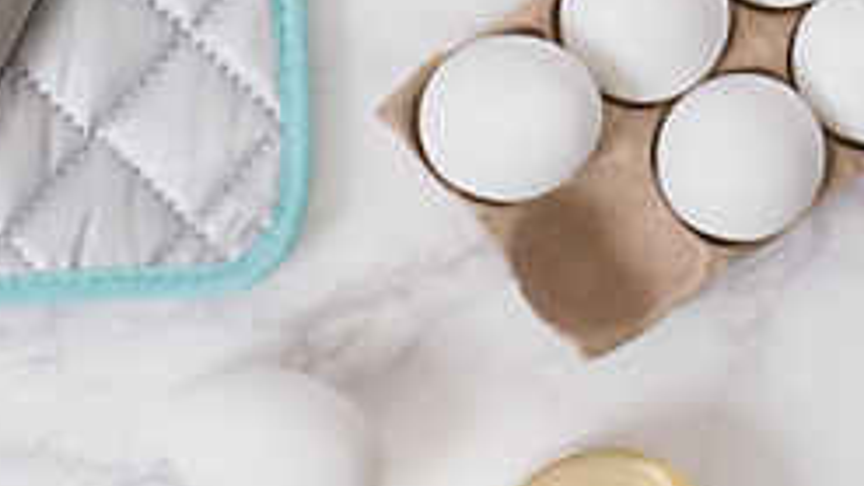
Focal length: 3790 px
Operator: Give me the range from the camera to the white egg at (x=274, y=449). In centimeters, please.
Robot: 95.9cm.
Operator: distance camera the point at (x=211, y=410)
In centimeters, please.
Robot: 96.5cm.
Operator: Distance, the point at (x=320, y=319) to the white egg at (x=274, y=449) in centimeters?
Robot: 5.3cm.
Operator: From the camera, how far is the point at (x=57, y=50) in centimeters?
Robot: 98.8cm.
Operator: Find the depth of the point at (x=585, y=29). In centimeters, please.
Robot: 95.4cm.
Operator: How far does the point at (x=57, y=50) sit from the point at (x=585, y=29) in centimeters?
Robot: 13.7cm.
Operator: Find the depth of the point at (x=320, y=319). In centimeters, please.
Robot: 99.8cm.
